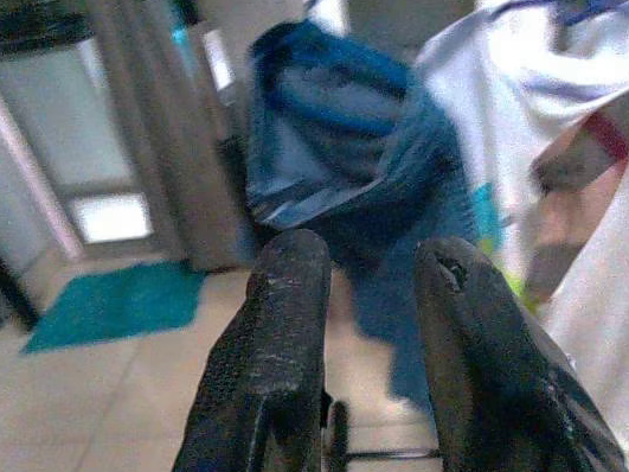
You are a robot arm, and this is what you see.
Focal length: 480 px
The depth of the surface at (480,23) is 47.9 cm.
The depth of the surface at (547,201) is 50.6 cm.
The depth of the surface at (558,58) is 44.0 cm.
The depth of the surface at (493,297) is 7.1 cm.
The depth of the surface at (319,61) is 47.7 cm.
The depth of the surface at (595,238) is 47.8 cm.
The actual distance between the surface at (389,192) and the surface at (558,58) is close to 21.0 cm.
